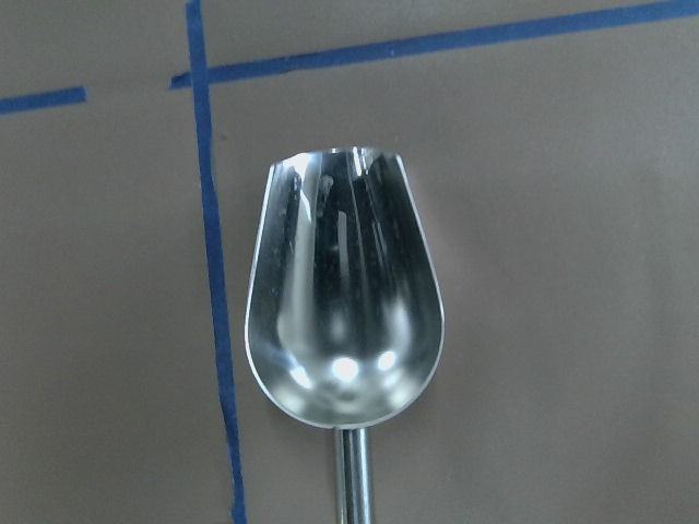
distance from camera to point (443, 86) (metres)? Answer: 0.283
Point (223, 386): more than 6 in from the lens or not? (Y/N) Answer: Y.
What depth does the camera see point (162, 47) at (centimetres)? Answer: 29.9
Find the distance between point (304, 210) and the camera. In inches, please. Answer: 10.7
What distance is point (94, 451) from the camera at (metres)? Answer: 0.304
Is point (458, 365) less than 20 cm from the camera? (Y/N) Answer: N.
